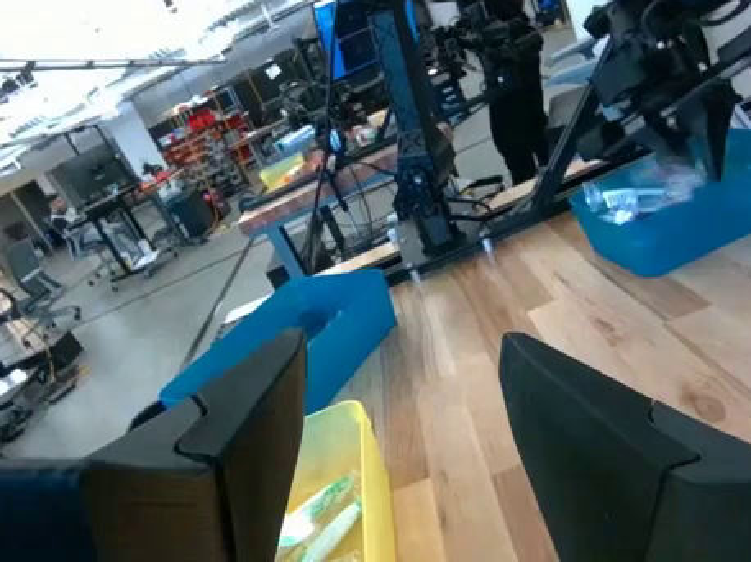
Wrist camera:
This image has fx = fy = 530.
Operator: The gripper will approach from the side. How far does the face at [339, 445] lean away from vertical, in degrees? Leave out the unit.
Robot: 5
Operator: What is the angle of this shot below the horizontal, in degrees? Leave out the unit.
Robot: 22
